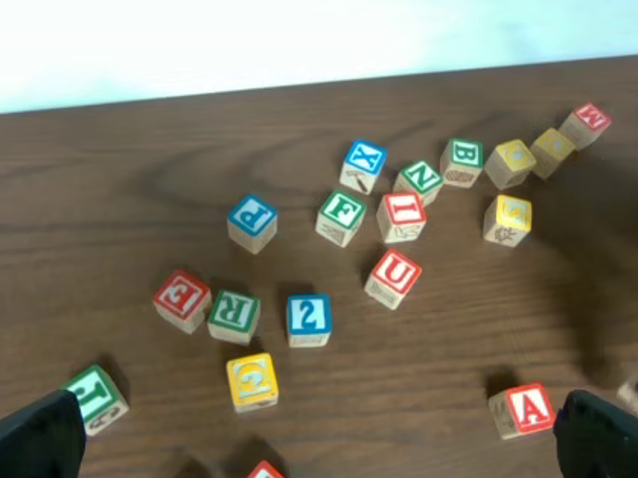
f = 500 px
To grab the yellow block at (513, 212) from the side while staying clear of the red-edged block at (181, 299), approach from its right or left side, camera's view? -> Right.
Suppose a grasp at the current spot misses the yellow block at (513, 212). Seen from the camera, which side of the empty grasp is the yellow block at (513, 212) on, left or right? -> Right.
On which side should I place a label so it sits over the red-edged block at (181, 299), right or left? -> Left.
If you convert top-origin pixel y to y-up coordinates using y' = height - y, which has the smaller y', the yellow block at (513, 212) or the red-edged block at (181, 299)? -> The red-edged block.
